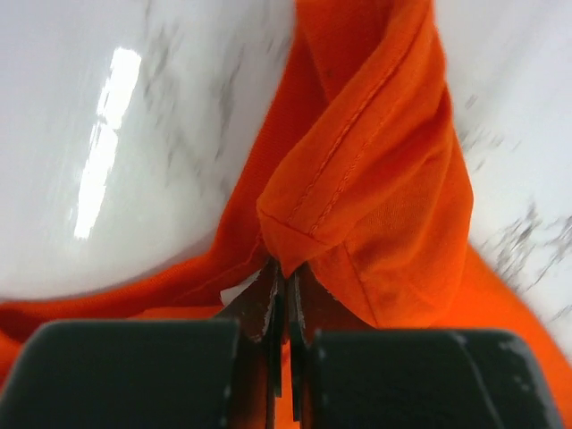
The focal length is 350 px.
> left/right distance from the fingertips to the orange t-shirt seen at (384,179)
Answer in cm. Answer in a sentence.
With respect to the gripper tips, the lateral displacement of the orange t-shirt seen at (384,179) is 3.7 cm right.
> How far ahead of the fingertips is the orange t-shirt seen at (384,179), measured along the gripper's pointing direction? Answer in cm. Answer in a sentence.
In the pointing direction, the distance still to close between the jaws and the orange t-shirt seen at (384,179) is 1.3 cm.
